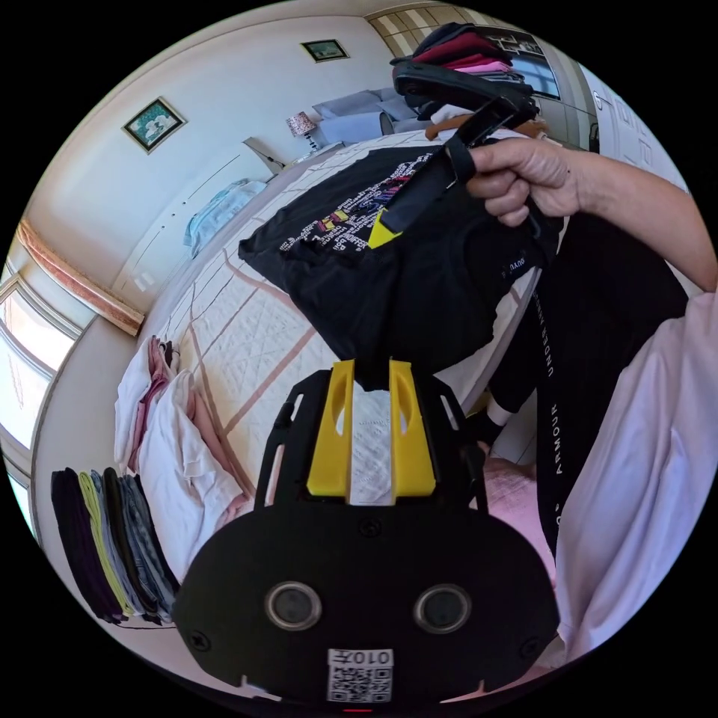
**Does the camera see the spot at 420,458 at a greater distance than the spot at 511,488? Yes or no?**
No.

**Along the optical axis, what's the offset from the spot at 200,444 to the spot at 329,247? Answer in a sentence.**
Subtracting the depth of the spot at 200,444 from that of the spot at 329,247 gives 110 mm.

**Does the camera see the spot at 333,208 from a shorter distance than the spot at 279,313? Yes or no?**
No.

